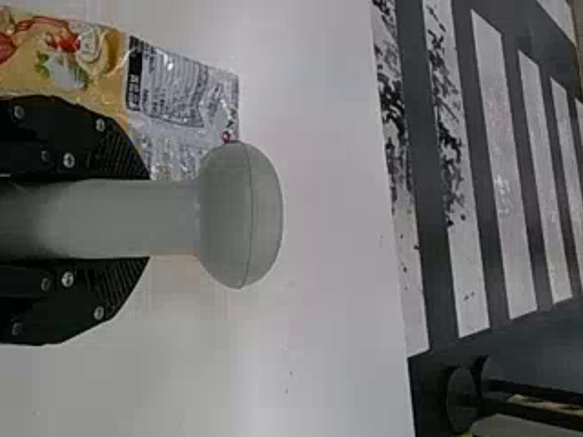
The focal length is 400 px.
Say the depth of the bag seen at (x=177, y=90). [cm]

About 28.5 cm.

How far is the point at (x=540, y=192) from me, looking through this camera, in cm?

Looks like 347.7 cm.

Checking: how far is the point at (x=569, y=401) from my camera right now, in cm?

Somewhere near 205.1 cm.

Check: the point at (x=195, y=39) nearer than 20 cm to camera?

no

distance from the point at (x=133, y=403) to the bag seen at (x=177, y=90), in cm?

They're about 23.8 cm apart.

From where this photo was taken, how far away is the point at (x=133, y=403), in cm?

29.4 cm, roughly.

